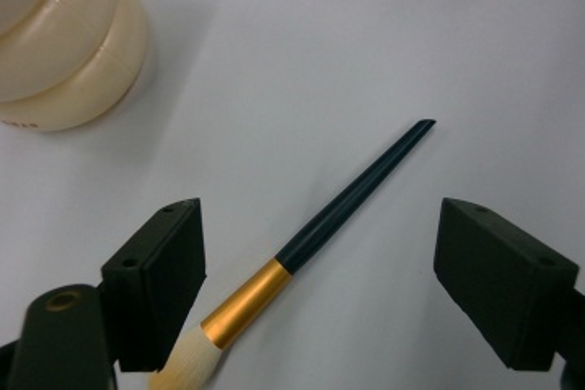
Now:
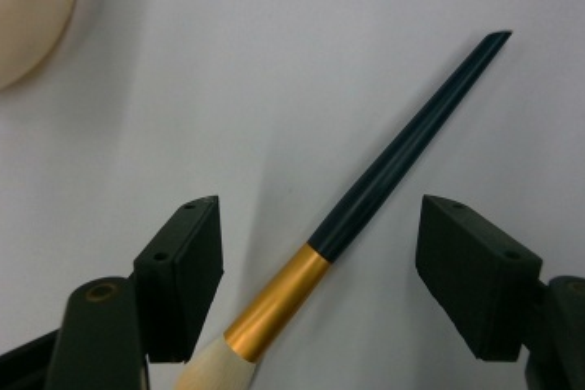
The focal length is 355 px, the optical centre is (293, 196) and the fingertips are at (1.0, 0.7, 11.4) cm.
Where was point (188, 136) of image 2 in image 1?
[200, 170]
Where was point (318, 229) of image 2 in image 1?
[284, 247]
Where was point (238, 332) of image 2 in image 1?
[213, 321]
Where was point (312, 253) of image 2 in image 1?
[277, 265]
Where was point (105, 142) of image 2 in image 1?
[138, 170]
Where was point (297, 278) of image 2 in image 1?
[264, 282]
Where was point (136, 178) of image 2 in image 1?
[155, 197]
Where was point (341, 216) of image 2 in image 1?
[302, 238]
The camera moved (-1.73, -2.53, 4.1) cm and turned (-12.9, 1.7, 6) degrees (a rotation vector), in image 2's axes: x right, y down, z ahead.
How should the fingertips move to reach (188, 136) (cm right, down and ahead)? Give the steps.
Match in image 1: (200, 170)
Lens distortion: small
With the camera's turn undone = (200, 170) rotated by (12.9, -1.7, -6) degrees = (178, 98)
Disparity in y = 98 - 136 = -38 px
Pixels from centre = 98 - 196 = -98 px
Depth = (focal length * move down - pixels from centre * move ahead) / disparity = (355 * (-2.53) - (-98) * 4.1) / (-38) = (-898.15 - (-401.8)) / (-38) = -496.35 / (-38) = 13.1 cm
Right of the camera = (x - centre x) * depth / focal length = (188 - 293) * 13.1 / 355 = -3.9 cm
Down from the camera = (y - centre y) * depth / focal length = (136 - 196) * 13.1 / 355 = -2.2 cm
From the fingertips = (right, down, depth) - fingertips = (-3.9, -2.2, 13.1) - (1.0, 0.7, 11.4) = (-4.9, -2.9, 1.7) cm
If I closed now, would that point be between the fingertips? no
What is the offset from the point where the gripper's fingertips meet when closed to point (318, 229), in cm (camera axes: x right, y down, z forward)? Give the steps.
Match in image 1: (284, 247)
Lens distortion: small
With the camera's turn undone = (284, 247) rotated by (12.9, -1.7, -6) degrees = (275, 168)
Disparity in y = 168 - 229 = -61 px
Pixels from centre = 168 - 196 = -28 px
Depth = (focal length * move down - pixels from centre * move ahead) / disparity = (355 * (-2.53) - (-28) * 4.1) / (-61) = (-898.15 - (-114.8)) / (-61) = -783.35 / (-61) = 12.8 cm
Right of the camera = (x - centre x) * depth / focal length = (318 - 293) * 12.8 / 355 = 0.9 cm
Down from the camera = (y - centre y) * depth / focal length = (229 - 196) * 12.8 / 355 = 1.2 cm
From the fingertips = (right, down, depth) - fingertips = (0.9, 1.2, 12.8) - (1.0, 0.7, 11.4) = (-0.1, 0.5, 1.4) cm
If I closed now, would that point be between the fingertips? maybe
